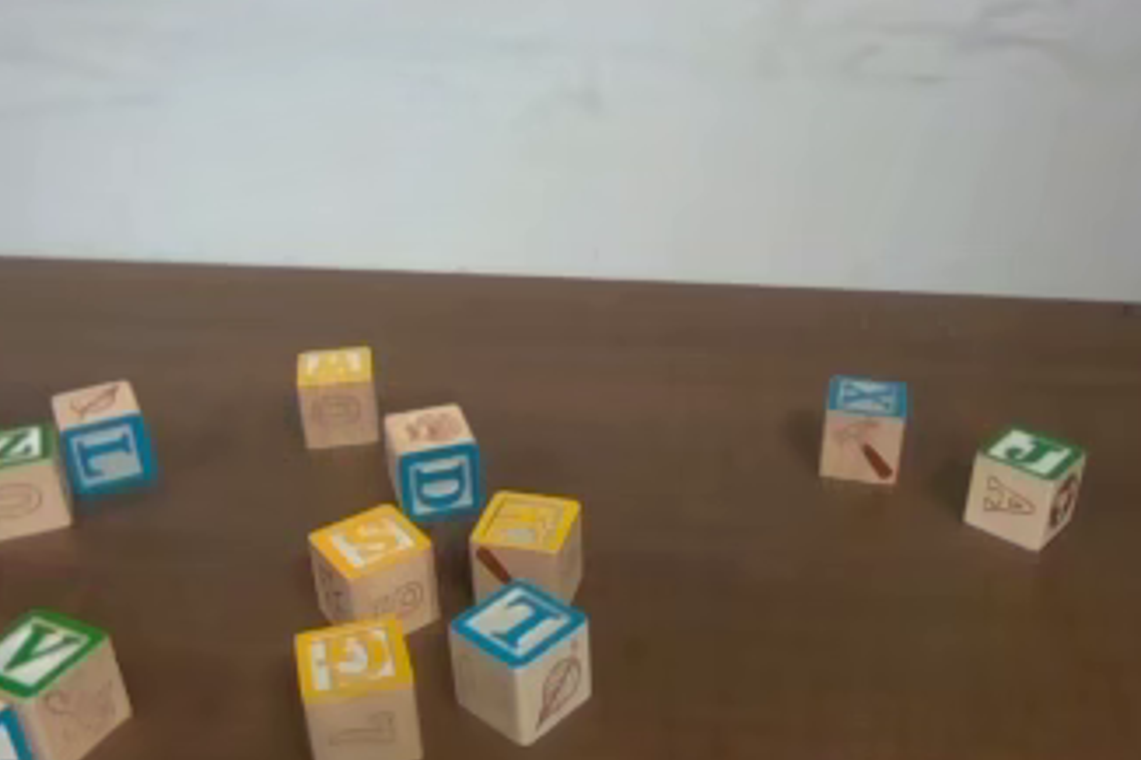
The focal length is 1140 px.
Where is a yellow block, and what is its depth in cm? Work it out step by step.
Location: (351, 656)
Edge pixels: (300, 667), (404, 651)
Size in the image = √((404 − 300)² + (667 − 651)²) = 105 px
Real size ≈ 2.9 cm
Depth = focal length × real size ÷ size in the image = 1140 × 2.9 ÷ 105 = 31.5 cm
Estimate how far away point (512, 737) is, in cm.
33.3
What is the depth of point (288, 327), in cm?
58.3
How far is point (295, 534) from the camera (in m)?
0.425
